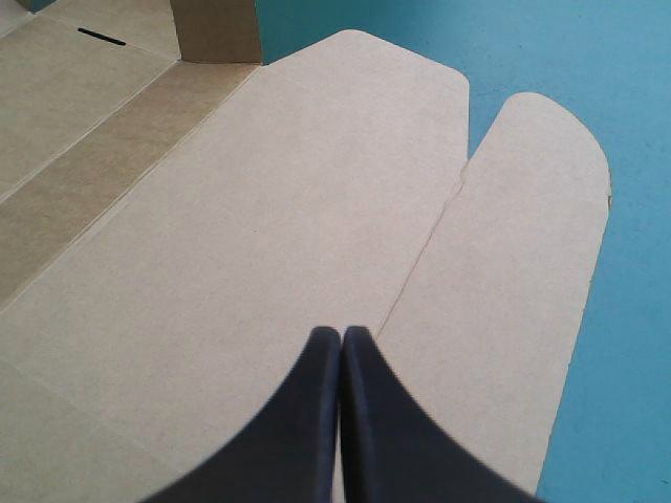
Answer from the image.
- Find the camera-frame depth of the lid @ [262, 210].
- about 35.3 centimetres
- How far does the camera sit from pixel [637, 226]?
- about 34.7 centimetres
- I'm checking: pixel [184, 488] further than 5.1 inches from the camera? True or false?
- false
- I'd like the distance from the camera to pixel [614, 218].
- about 35.2 centimetres
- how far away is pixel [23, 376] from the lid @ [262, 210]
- about 16.6 centimetres
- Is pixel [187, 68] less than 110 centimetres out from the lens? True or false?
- true
